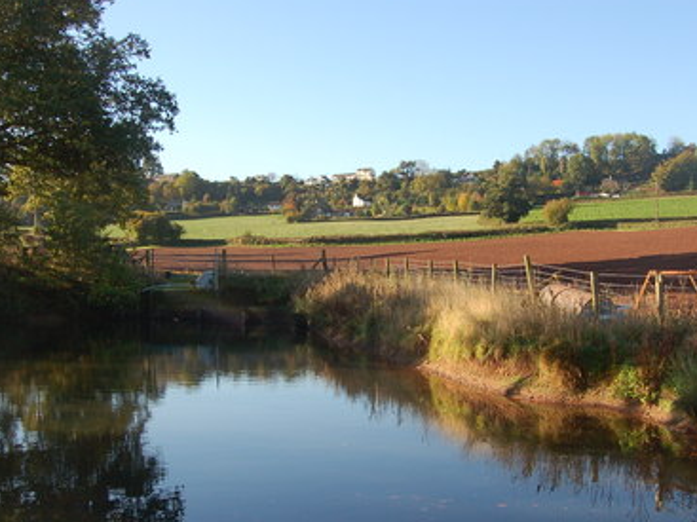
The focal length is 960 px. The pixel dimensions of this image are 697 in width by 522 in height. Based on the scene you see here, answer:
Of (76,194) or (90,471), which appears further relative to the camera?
(76,194)

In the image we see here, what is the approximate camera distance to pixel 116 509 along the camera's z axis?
10.7 metres

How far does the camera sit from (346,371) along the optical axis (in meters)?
23.6

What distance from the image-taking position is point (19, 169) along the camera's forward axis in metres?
39.8

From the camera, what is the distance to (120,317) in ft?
130

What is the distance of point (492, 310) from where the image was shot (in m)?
20.1

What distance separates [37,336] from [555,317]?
21.3m

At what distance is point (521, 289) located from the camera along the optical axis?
23.3m

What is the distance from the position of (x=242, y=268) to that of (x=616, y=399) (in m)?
31.8

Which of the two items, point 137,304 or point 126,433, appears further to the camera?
point 137,304

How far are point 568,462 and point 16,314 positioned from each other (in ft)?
94.5

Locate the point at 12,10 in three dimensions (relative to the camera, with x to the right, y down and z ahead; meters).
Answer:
(-11.43, -8.52, 32.88)

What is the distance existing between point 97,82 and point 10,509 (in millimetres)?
27090

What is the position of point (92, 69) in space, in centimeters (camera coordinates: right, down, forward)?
(-944, -706, 3554)

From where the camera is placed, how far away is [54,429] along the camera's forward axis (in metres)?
15.4

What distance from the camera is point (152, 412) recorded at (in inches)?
696

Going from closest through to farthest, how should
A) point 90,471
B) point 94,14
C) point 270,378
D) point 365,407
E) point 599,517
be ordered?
point 599,517 → point 90,471 → point 365,407 → point 270,378 → point 94,14

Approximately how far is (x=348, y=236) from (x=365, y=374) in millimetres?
55487

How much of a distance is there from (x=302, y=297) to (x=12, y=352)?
1122cm

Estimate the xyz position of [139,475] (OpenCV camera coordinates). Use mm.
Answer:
(-2719, 2795, 12492)

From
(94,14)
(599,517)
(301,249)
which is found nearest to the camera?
(599,517)

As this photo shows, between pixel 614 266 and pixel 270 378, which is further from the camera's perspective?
pixel 614 266

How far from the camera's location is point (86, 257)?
122ft
